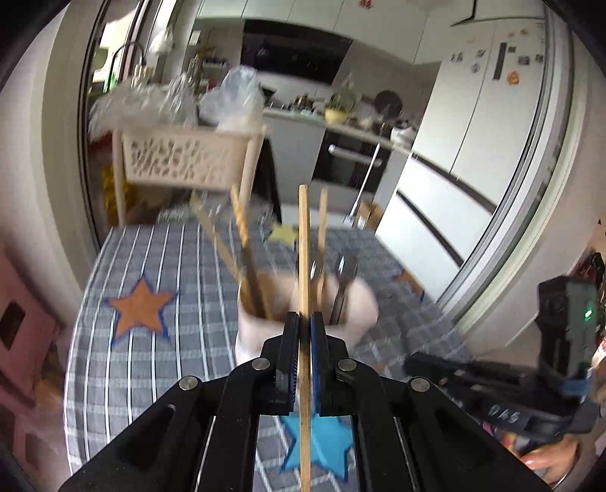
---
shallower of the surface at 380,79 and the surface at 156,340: the surface at 156,340
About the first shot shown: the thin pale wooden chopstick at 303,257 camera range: 14.0 cm
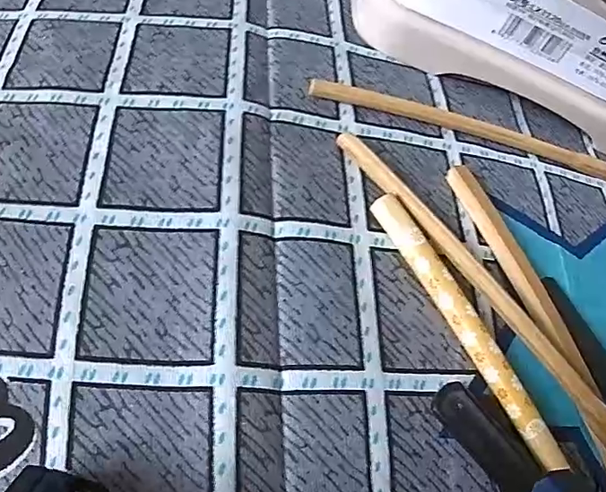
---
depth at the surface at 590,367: 16.0 cm
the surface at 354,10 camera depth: 21.2 cm
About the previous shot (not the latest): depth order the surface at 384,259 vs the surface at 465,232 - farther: the surface at 465,232
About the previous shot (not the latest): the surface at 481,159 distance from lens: 74.6 cm
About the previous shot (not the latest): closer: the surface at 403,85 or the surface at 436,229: the surface at 436,229
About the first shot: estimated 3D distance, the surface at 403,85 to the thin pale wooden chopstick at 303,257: 262.5 cm
